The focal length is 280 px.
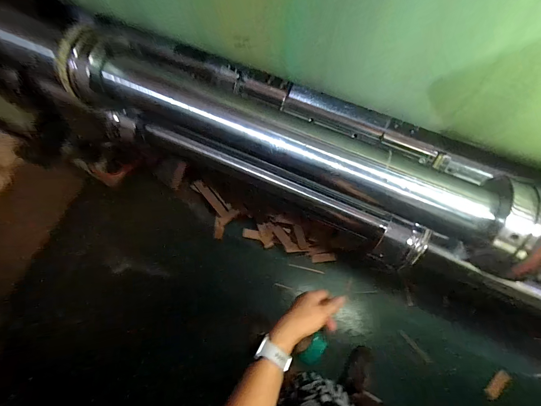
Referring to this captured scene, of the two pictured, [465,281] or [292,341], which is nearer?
[292,341]

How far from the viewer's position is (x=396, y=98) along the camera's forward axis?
39.9 cm

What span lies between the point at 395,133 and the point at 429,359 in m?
1.060

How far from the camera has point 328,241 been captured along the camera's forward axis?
1.304 metres

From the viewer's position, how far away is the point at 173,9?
0.443m

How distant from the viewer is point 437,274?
1205 mm

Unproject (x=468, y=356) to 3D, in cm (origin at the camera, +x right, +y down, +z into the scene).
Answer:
(79.8, 61.8, 113.2)

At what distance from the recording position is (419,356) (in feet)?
3.829

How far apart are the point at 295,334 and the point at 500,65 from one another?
1.378ft

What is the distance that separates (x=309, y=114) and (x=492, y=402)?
129.3cm

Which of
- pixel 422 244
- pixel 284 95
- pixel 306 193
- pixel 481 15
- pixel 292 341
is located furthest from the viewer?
pixel 284 95

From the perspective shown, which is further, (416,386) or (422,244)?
(416,386)

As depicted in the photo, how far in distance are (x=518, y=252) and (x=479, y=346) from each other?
1.070 metres

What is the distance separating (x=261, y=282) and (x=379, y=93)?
1.072 meters

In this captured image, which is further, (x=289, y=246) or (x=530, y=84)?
(x=289, y=246)

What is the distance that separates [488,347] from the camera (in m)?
1.113

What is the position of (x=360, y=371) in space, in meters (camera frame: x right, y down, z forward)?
(0.363, 0.681, 1.136)

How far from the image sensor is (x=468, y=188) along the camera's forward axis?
0.394 m

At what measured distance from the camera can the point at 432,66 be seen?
0.337 meters

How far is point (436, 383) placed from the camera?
112.5 cm

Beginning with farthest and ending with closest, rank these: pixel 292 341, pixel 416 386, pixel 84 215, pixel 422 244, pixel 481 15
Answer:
pixel 416 386, pixel 84 215, pixel 422 244, pixel 292 341, pixel 481 15

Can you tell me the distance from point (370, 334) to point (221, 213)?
0.851 m

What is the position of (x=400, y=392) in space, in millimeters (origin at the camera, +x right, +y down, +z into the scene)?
(517, 756, 1122)
